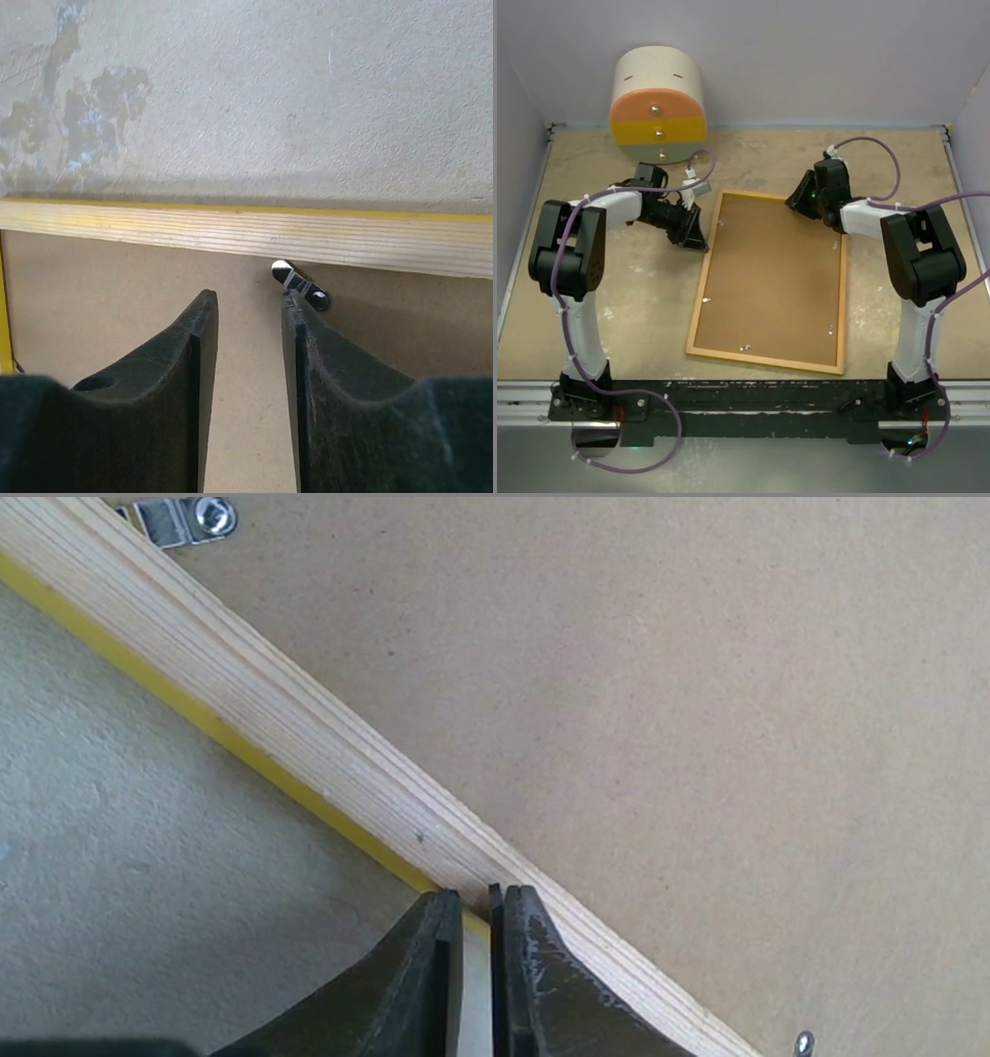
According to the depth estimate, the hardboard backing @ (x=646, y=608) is 18.0 cm from the camera.
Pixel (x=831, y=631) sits 21.7 cm from the camera.
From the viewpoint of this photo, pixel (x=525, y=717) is 16.3 cm away.
